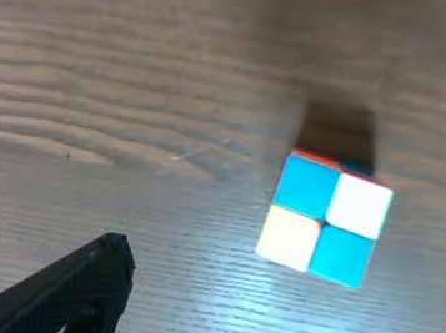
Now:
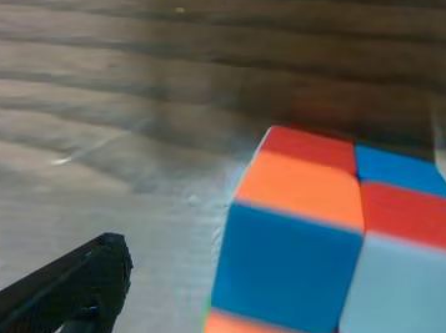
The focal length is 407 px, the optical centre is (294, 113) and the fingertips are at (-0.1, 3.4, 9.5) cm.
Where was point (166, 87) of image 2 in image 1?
[241, 124]
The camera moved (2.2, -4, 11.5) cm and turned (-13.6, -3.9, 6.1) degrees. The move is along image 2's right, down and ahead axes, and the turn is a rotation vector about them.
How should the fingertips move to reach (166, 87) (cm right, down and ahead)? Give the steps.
Same point in image 1: (241, 124)
Lens distortion: small
Without the rotation = (241, 124) rotated by (13.6, 3.9, -6.1) degrees = (265, 31)
Parallax in x = 265 − 166 = 99 px
Pixels from centre = 265 − 294 = -29 px
Depth = (focal length × move right − pixels from centre × move ahead) ÷ parallax = (407 × 2.2 − (-29) × 11.5) ÷ 99 = (895.4 − (-333.5)) ÷ 99 = 1228.9 ÷ 99 = 12.4 cm
Right of the camera = (x − centre x) × depth ÷ focal length = (166 − 294) × 12.4 ÷ 407 = -3.9 cm
Down from the camera = (y − centre y) × depth ÷ focal length = (87 − 113) × 12.4 ÷ 407 = -0.8 cm
From the fingertips = (right, down, depth) − fingertips = (-3.9, -0.8, 12.4) − (-0.1, 3.4, 9.5) = (-3.8, -4.2, 2.9) cm
If I closed now, would that point be between the fingertips? no
